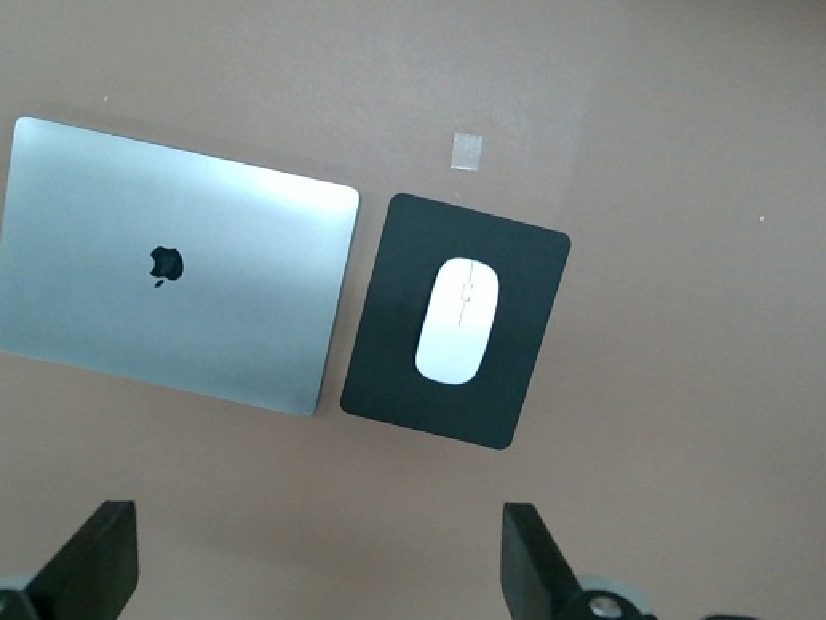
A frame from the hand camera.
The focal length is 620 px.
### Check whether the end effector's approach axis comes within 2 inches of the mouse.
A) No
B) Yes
A

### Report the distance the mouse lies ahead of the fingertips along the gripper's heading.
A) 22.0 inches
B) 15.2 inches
B

